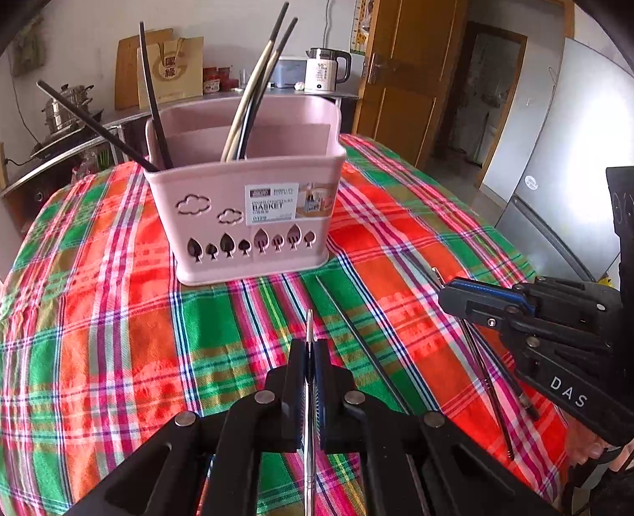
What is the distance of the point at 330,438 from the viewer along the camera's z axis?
2.44 inches

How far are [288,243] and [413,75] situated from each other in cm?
151.6

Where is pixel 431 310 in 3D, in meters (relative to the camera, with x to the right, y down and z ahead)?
(0.107, 0.047, 0.220)

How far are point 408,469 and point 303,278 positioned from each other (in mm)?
189

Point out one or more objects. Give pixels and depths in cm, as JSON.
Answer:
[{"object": "pale pink basket", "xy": [247, 204], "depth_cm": 17.8}, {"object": "tablecloth", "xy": [105, 321], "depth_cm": 16.1}]

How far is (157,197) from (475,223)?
0.402m

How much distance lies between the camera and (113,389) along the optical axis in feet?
0.413

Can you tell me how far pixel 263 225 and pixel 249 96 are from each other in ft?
0.332

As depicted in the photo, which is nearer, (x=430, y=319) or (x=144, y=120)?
(x=430, y=319)

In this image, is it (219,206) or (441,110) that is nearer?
(219,206)

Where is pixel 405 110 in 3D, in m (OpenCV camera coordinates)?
(0.531, -0.899, 1.301)

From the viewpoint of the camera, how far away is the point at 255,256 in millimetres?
216

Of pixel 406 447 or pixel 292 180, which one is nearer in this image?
pixel 406 447

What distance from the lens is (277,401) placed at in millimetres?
74

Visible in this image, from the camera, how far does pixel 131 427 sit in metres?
0.112

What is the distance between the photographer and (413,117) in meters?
1.373

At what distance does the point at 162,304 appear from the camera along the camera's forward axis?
0.185 metres

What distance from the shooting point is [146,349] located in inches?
6.18
